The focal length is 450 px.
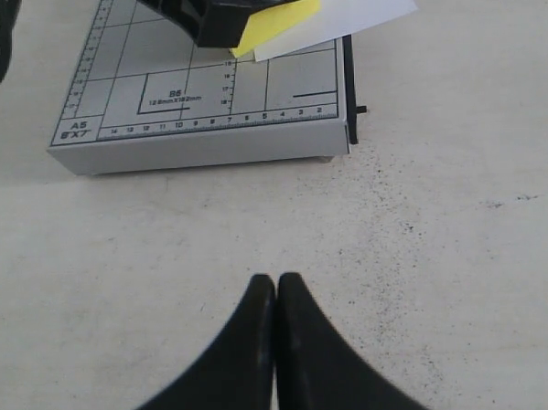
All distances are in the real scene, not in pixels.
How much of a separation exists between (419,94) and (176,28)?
16.4cm

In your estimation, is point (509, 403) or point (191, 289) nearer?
point (509, 403)

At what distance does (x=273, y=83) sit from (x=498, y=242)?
0.476ft

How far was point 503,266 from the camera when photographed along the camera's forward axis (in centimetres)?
21.7

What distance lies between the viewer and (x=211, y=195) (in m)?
0.275

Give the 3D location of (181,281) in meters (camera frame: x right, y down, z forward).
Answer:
(-0.051, 0.042, 0.252)

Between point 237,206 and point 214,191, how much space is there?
0.065 ft

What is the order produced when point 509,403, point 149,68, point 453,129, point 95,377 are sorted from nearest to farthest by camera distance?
point 509,403, point 95,377, point 453,129, point 149,68

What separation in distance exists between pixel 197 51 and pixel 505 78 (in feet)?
0.617

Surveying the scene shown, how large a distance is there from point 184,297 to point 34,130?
0.190 meters

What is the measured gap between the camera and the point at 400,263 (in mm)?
229

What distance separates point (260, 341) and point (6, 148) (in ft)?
1.062

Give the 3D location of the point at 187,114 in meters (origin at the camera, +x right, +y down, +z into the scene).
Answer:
(-0.050, -0.052, 0.258)

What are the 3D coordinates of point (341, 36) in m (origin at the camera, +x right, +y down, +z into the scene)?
(0.040, -0.100, 0.262)

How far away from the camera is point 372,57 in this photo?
29.8 cm

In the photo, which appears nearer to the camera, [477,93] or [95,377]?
[95,377]

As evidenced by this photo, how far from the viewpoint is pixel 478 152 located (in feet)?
0.813

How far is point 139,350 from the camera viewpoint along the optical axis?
23.9cm

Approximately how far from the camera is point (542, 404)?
0.618ft

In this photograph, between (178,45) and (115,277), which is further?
(178,45)

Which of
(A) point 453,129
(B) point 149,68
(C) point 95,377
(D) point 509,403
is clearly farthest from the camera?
(B) point 149,68

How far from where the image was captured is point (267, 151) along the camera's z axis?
0.261 metres

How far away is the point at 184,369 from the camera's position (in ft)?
0.752
